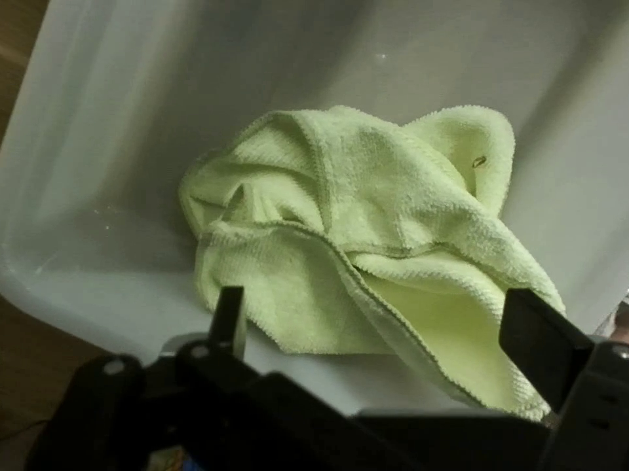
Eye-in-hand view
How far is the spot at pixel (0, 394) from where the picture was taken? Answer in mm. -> ~631 millimeters.
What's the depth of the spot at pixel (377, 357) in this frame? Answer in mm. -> ~306 millimeters.
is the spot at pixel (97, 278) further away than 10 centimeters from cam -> Yes.
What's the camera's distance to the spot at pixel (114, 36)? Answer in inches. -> ~8.1 inches.
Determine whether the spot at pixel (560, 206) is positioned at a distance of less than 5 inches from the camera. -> No.
